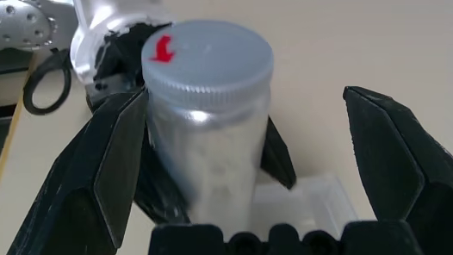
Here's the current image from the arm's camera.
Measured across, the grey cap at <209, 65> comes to 47 mm.
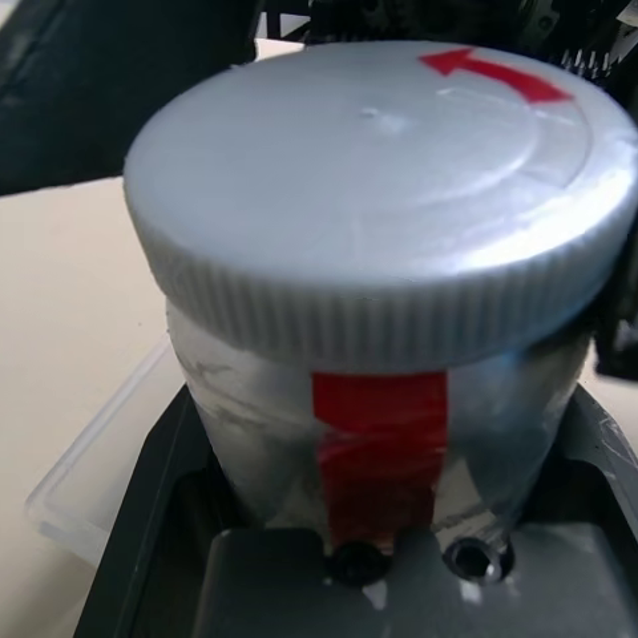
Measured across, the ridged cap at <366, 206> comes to 53 mm.
